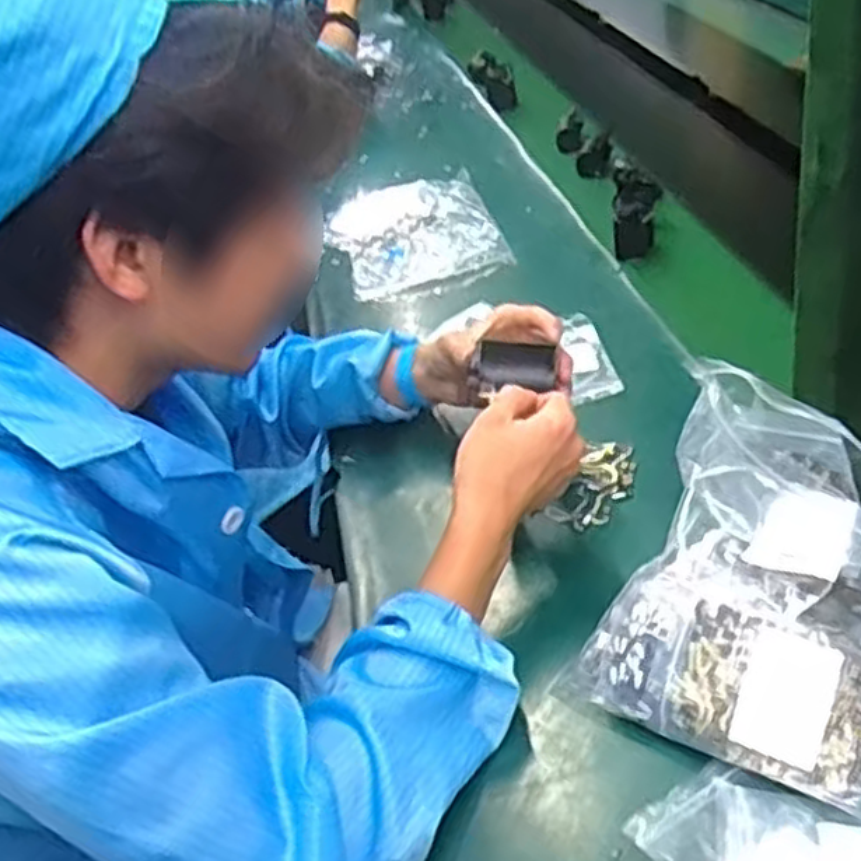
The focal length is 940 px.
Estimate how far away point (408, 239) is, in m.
1.203
